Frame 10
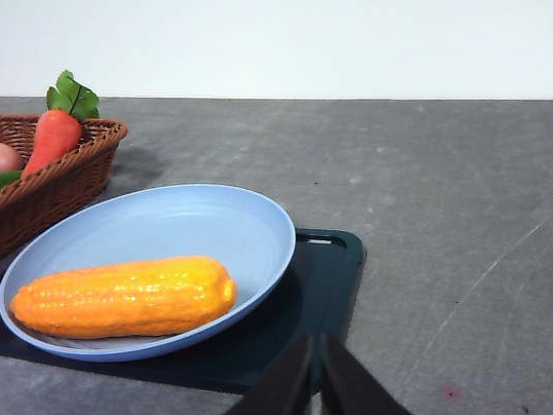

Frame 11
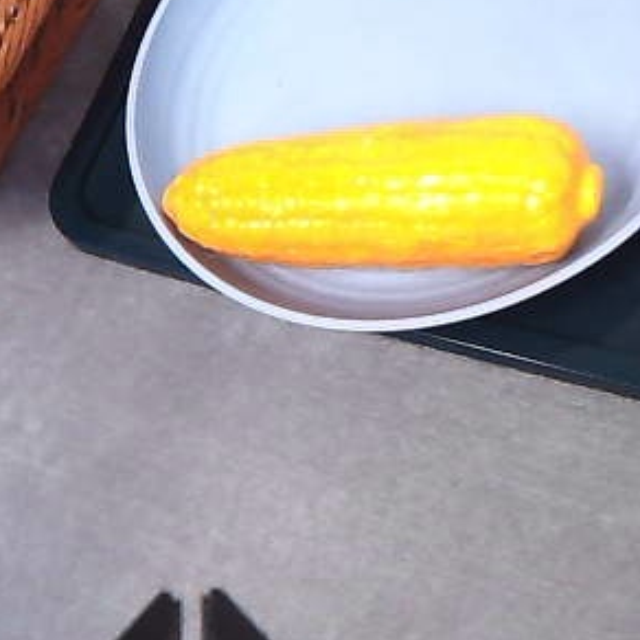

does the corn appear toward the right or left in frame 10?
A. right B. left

B

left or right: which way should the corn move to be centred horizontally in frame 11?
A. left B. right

A

